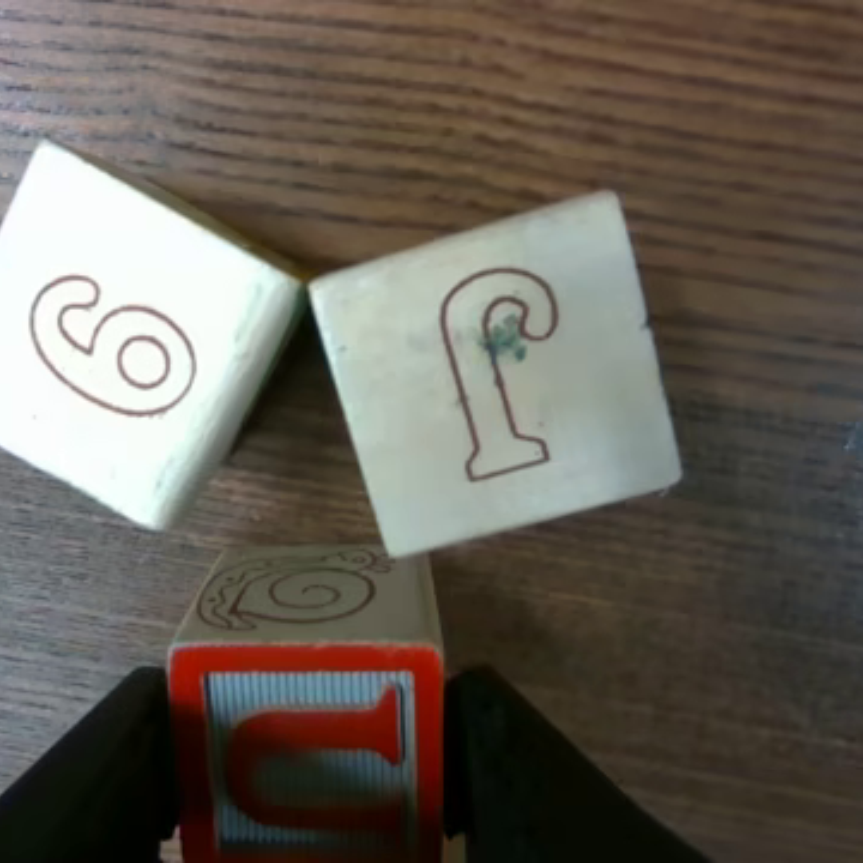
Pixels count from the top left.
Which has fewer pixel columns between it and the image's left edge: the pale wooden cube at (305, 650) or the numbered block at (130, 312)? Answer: The numbered block
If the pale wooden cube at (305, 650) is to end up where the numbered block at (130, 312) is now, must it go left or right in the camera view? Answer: Left
